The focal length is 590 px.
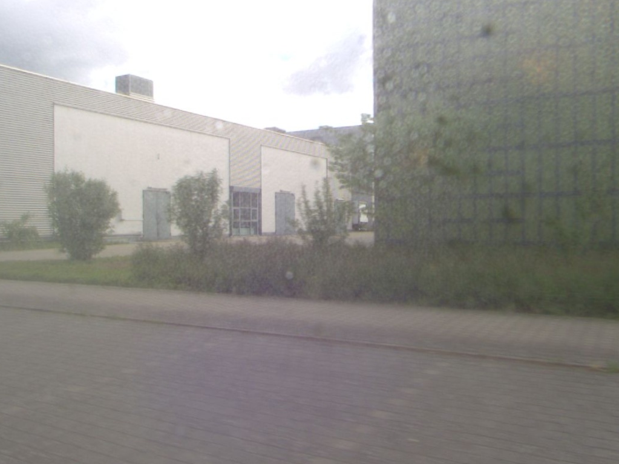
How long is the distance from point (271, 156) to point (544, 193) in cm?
3666

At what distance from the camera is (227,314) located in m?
8.65

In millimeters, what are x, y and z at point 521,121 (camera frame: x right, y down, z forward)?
(5388, -2711, 15506)

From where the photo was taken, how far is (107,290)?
11417mm

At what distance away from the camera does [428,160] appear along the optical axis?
466 inches

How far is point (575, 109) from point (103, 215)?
44.7 ft

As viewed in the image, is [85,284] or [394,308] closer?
[394,308]

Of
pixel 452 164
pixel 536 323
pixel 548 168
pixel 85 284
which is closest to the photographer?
pixel 536 323

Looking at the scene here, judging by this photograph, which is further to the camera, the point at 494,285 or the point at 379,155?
the point at 379,155

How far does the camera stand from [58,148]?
30918mm

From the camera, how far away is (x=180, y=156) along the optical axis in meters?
39.7

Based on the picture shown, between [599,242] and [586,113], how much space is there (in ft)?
10.0

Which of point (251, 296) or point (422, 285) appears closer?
point (422, 285)

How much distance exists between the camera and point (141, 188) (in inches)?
1440

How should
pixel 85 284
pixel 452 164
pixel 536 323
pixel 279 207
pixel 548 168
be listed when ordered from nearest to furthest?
pixel 536 323
pixel 452 164
pixel 85 284
pixel 548 168
pixel 279 207

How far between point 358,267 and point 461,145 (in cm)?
354

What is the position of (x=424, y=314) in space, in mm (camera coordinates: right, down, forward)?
(1613, 1122, 8576)

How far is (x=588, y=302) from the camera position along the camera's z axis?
8.57 m

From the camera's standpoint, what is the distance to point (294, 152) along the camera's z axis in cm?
5378

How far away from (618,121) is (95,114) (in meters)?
27.3

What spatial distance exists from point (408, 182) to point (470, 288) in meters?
2.37

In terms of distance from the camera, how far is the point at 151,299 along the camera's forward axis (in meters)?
10.2

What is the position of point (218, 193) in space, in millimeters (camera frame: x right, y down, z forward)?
(-2276, -906, 14589)
